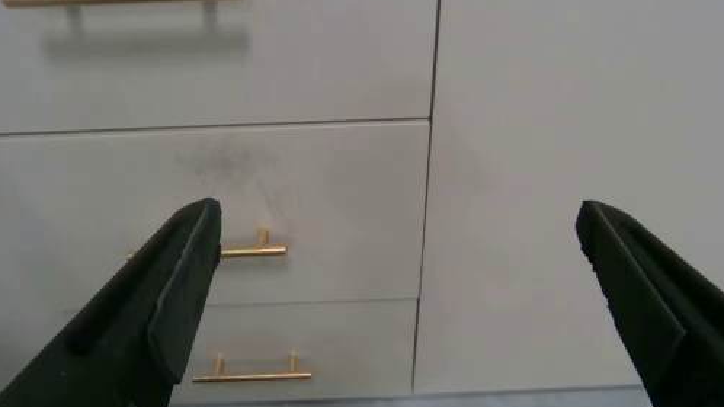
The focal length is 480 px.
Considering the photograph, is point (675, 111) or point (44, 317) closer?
point (675, 111)

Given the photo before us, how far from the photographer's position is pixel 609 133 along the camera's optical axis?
1.299 ft

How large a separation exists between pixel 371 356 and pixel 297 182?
0.989 feet

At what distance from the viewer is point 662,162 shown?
0.417 m

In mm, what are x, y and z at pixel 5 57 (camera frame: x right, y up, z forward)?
(-254, 104, 341)

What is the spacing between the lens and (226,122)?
380 millimetres

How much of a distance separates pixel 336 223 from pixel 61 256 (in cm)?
28.0

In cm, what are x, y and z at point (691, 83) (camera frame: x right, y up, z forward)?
(25.4, 9.3, 36.5)

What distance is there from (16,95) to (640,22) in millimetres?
458

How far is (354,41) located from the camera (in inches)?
13.43

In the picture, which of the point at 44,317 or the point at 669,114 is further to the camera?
the point at 44,317

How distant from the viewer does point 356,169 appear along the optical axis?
0.414 meters

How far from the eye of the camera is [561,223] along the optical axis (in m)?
0.467

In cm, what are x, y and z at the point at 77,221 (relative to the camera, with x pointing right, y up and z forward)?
(-26.6, -1.7, 44.3)

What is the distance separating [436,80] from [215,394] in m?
0.545

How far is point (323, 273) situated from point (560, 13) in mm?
323

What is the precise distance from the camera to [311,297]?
529mm

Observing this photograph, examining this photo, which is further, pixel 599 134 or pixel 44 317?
pixel 44 317

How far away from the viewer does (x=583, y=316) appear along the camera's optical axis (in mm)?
575

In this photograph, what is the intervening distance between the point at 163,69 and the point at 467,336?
45.6 cm

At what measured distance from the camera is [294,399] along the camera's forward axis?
68.5 centimetres
